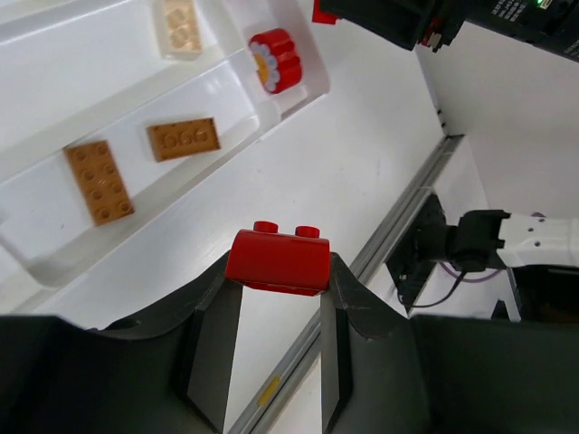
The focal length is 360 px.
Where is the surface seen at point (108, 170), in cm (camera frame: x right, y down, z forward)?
(-14.8, -4.1, 28.8)

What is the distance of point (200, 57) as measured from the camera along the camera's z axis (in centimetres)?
34.9

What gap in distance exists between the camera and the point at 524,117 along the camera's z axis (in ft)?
2.146

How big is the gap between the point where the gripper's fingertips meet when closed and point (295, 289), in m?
0.033

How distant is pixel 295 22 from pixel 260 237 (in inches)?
14.17

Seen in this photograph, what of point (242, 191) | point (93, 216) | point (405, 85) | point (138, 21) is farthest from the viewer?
point (405, 85)

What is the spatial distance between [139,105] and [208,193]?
0.102m

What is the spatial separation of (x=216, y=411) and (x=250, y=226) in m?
0.302

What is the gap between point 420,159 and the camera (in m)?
0.643

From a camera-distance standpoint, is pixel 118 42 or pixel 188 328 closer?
pixel 188 328

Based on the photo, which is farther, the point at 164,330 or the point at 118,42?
the point at 118,42

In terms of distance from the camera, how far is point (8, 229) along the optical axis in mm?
252

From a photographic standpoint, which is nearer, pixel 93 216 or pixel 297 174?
pixel 93 216

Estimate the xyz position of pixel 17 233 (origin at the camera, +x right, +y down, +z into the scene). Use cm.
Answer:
(-19.8, 1.0, 25.5)

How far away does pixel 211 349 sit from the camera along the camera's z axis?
3.55 inches

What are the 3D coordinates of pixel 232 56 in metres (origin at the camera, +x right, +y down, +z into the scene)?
(-0.058, -0.167, 0.359)

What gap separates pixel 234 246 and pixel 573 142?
753mm

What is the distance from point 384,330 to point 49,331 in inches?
2.26

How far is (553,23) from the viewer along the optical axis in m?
0.230

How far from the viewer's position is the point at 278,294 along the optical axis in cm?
42.4

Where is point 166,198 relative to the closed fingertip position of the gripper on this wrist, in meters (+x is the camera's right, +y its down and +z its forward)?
(-0.108, -0.037, 0.180)

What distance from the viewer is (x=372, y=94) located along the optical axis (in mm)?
543

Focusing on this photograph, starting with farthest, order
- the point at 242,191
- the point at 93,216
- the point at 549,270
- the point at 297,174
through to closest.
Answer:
the point at 549,270, the point at 297,174, the point at 242,191, the point at 93,216

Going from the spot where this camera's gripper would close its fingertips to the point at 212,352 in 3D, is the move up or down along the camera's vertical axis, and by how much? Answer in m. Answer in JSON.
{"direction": "down", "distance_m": 0.017}

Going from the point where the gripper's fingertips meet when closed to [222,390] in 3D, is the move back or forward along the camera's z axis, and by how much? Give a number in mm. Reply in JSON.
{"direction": "back", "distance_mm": 42}

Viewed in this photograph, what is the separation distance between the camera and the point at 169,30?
307mm
